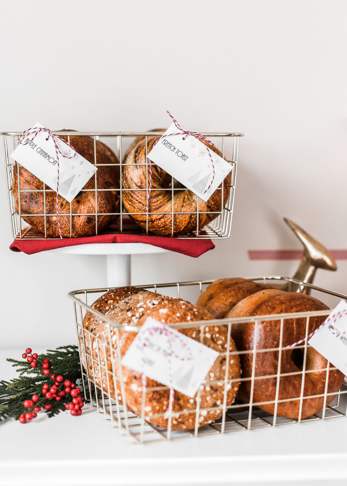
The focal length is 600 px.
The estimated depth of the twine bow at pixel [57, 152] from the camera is 23 inches.
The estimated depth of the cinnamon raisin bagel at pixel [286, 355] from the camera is 22 inches.
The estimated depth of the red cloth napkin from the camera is 23 inches.
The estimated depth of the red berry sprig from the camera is 24 inches.
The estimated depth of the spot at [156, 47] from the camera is 30 inches.
